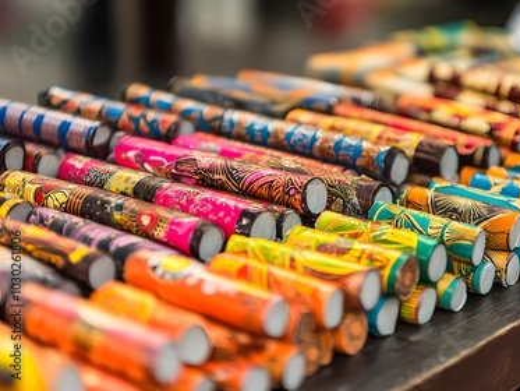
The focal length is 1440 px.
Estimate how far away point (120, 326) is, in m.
0.606
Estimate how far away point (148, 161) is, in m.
0.788
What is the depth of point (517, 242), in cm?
73.6
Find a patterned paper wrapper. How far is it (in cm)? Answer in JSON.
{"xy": [275, 134], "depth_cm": 83.4}
